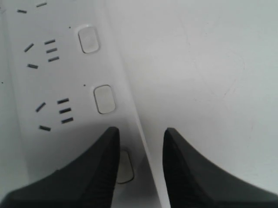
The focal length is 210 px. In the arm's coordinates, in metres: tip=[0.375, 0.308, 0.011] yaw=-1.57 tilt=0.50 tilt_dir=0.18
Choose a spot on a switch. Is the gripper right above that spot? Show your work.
Switch: pixel (126, 167)
Spot straight below the gripper: (141, 154)
Gap right in the image ≈ -0.008 m
Gap up in the image ≈ -0.008 m
Image right, in the arm's axes = (cos(yaw), sin(yaw)) = (cos(-1.57), sin(-1.57)) = (0.001, -1.000)
Image up, in the arm's axes = (-sin(yaw), cos(yaw)) = (1.000, 0.001)
Move = gap right · image right + gap up · image up = -0.008 · (0.001, -1.000) + (-0.008) · (1.000, 0.001) = (-0.008, 0.008) m
Target = tip + move = (0.375, 0.308) + (-0.008, 0.008) = (0.367, 0.316) m
Length of the move = √((-0.008)² + 0.008²) = 0.011 m
Lined up (within 0.02 m)? 0.011 < 0.02, so yes
